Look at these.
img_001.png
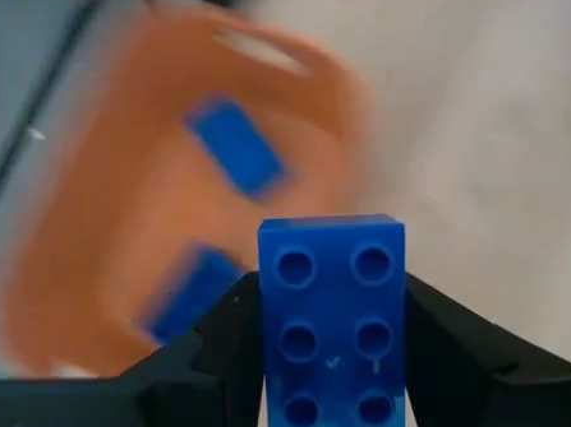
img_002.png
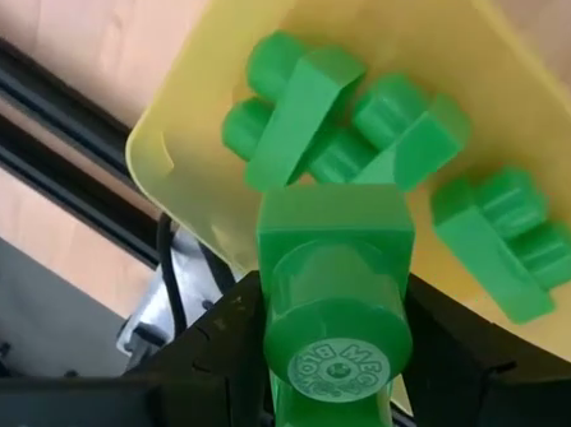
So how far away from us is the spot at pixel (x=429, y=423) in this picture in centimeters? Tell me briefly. That's 7.8 cm.
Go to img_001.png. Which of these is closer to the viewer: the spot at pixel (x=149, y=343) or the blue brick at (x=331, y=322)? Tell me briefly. Pretty sure it's the blue brick at (x=331, y=322).
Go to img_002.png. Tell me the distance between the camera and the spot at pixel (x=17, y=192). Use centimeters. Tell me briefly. It's 32.2 cm away.
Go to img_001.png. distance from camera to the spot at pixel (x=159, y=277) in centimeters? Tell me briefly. Looks like 27.5 cm.
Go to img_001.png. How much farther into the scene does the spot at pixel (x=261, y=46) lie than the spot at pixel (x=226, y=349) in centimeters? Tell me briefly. The spot at pixel (x=261, y=46) is 14.9 cm farther back.
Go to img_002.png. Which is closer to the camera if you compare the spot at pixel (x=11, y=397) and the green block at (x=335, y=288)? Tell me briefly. The closer one is the spot at pixel (x=11, y=397).
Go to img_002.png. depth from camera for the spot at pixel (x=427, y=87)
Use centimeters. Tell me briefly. I'd say 17.4 cm.
